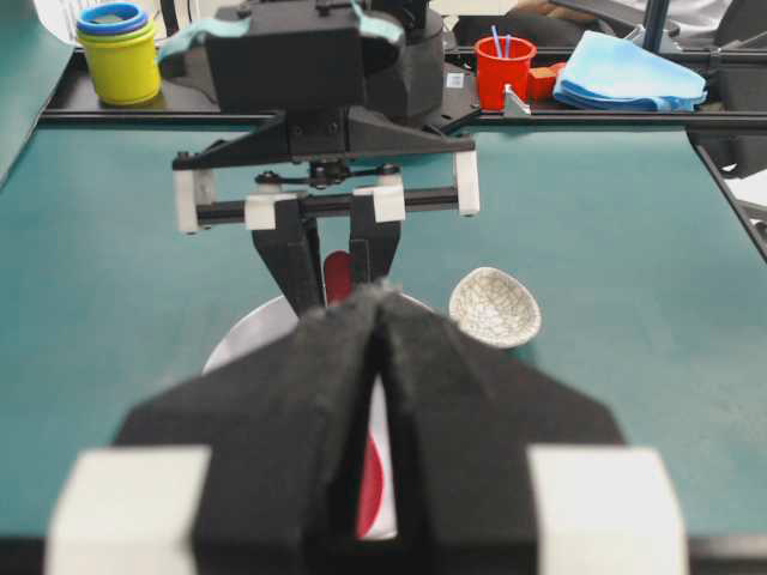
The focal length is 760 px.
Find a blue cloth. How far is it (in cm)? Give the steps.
Position in the image: (635, 72)
Opposite edges: (566, 65), (706, 97)
Span in pixels = sqrt((706 - 566)**2 + (97 - 65)**2) = 144 px
Physical span ~ 15.8 cm
Depth = focal length * physical span / span in pixels = 760 * 15.8 / 144 = 83.4 cm
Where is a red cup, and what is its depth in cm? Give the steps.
Position in the image: (501, 70)
Opposite edges: (476, 69), (530, 69)
Span in pixels = 530 - 476 = 54 px
Physical span ~ 5.9 cm
Depth = focal length * physical span / span in pixels = 760 * 5.9 / 54 = 83.0 cm
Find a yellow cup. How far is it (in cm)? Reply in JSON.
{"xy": [116, 54], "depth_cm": 81.1}
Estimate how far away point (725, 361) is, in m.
0.54
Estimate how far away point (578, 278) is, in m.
0.61
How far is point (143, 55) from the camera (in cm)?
82.9
